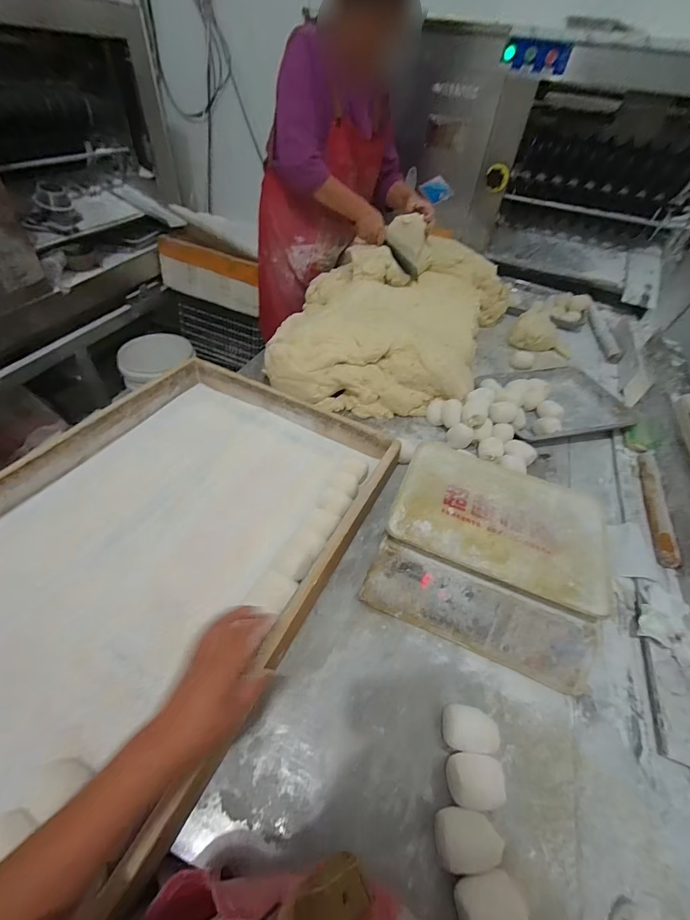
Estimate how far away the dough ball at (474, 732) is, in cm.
47.8
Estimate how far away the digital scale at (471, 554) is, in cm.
62.5
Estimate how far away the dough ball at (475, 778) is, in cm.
44.6
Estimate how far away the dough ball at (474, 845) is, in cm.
41.0
